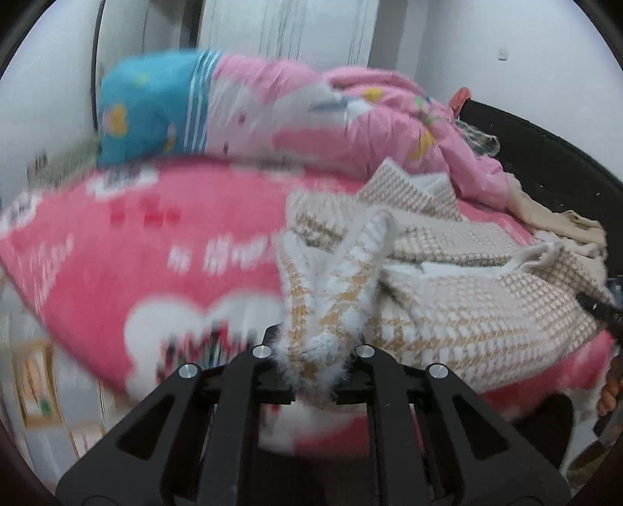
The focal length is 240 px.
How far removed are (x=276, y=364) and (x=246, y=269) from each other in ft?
0.721

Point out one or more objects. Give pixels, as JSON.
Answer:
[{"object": "beige-and-white checked knit sweater", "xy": [448, 296]}]

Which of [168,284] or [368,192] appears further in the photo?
[368,192]

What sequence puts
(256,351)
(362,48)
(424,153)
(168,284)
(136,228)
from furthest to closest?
(362,48), (424,153), (136,228), (168,284), (256,351)

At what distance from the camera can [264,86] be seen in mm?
453

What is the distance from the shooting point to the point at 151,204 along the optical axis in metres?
0.371

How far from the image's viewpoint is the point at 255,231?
350 millimetres

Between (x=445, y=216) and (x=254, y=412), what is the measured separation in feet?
1.547

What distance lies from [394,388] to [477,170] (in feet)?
2.314

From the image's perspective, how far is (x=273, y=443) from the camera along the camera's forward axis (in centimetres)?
15.8

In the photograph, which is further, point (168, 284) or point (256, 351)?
point (168, 284)

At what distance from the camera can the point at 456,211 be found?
42.2 centimetres

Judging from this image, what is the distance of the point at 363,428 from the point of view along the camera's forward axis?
0.558ft

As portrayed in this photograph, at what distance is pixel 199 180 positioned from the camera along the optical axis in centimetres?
48.6

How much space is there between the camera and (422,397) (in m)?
0.063

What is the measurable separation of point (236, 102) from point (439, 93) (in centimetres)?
212.9

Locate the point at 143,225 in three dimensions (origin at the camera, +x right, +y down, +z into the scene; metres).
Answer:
(-0.280, -0.036, 0.322)

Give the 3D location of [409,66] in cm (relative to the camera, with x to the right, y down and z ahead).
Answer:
(117.9, -220.2, 211.0)
